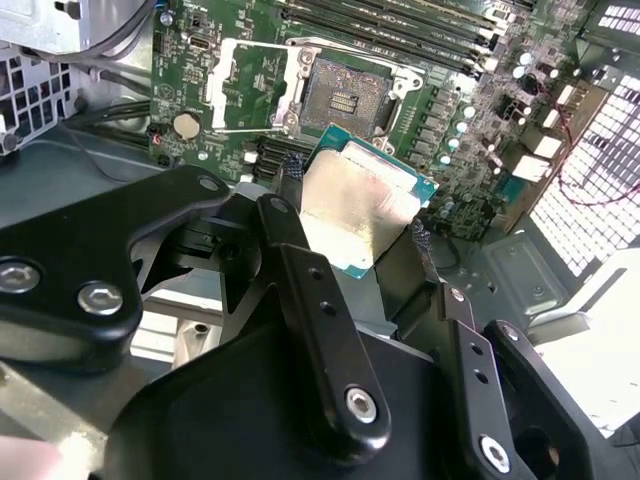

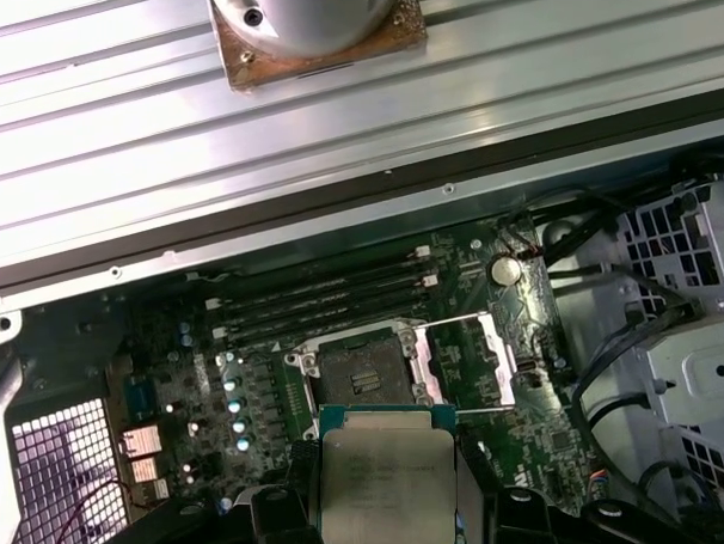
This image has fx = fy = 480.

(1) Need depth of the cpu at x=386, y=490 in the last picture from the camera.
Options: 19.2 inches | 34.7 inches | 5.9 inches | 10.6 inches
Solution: 5.9 inches
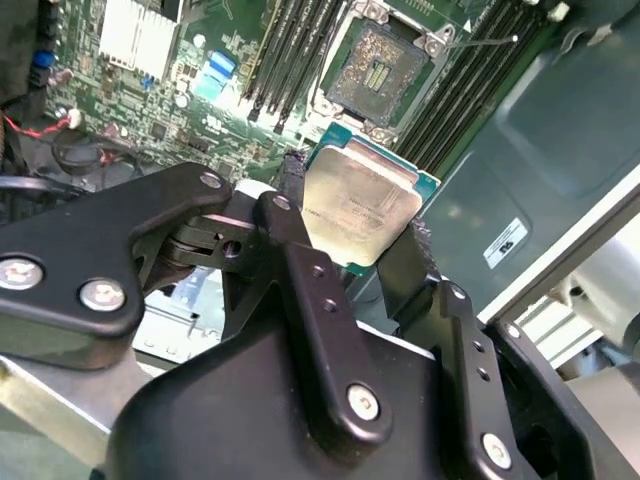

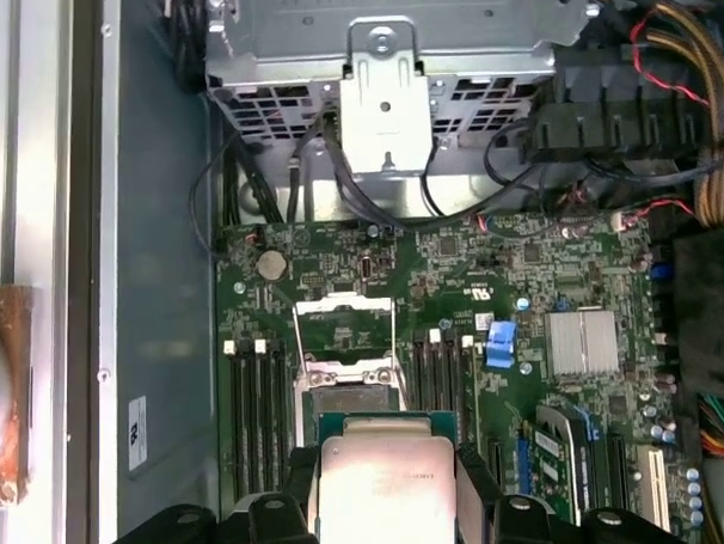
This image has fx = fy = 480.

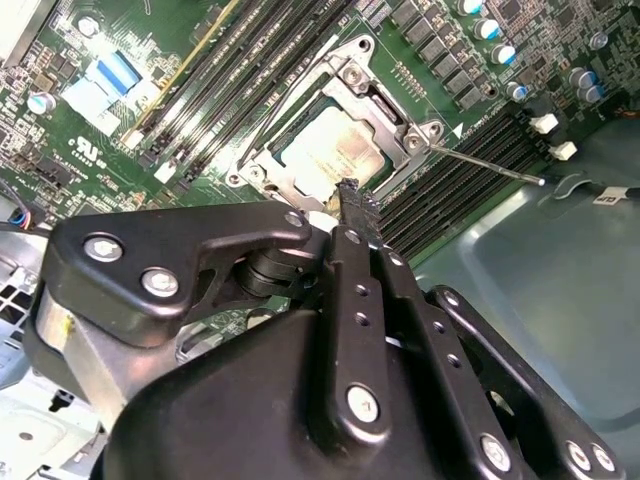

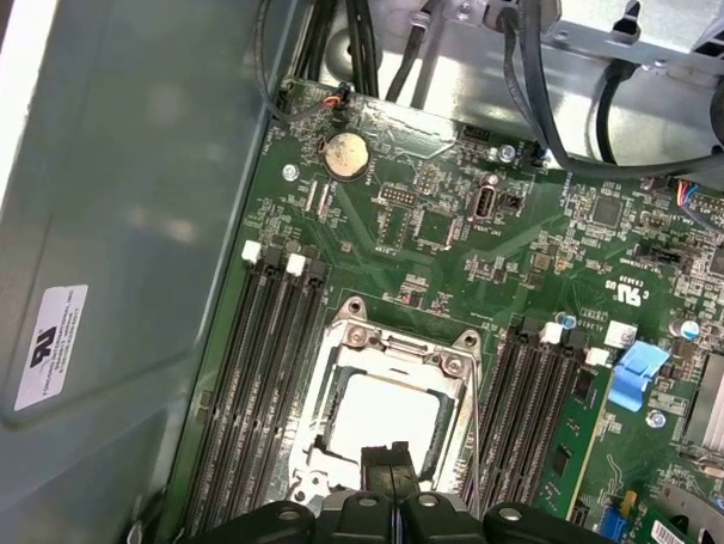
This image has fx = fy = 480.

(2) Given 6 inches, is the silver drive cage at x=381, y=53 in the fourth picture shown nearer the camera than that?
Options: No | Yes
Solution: No
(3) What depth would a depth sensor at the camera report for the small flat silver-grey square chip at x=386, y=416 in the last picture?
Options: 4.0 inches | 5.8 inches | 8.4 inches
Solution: 8.4 inches
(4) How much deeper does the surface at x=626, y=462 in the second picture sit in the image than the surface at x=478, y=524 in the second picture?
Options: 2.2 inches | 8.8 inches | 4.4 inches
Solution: 8.8 inches
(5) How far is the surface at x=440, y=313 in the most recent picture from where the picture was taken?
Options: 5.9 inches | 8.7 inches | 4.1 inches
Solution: 8.7 inches
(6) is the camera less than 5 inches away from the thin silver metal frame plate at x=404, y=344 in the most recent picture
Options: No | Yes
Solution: No
